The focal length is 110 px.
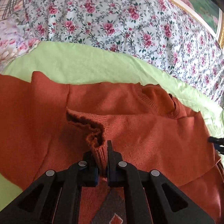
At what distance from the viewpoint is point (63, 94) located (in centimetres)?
17.2

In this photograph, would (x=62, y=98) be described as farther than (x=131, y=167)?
Yes

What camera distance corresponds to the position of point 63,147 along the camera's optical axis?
123 millimetres

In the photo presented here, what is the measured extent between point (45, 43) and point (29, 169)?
401 millimetres

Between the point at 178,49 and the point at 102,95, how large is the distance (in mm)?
396

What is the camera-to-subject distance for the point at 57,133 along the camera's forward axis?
0.130m

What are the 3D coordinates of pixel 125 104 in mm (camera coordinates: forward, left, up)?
(208, -27, 15)

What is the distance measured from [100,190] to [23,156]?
0.111 m

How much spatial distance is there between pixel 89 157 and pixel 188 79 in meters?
0.556

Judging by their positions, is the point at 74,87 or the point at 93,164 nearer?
the point at 93,164

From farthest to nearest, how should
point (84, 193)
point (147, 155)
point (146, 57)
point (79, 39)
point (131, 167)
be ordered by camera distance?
1. point (146, 57)
2. point (79, 39)
3. point (147, 155)
4. point (84, 193)
5. point (131, 167)

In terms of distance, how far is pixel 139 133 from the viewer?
17.2 centimetres

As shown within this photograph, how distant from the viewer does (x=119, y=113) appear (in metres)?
0.188

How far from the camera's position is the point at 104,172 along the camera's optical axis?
0.255 ft

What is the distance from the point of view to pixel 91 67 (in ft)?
0.878

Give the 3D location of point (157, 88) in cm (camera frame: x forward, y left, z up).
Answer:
(25.2, -11.6, 6.0)

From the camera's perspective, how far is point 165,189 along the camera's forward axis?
0.175 feet
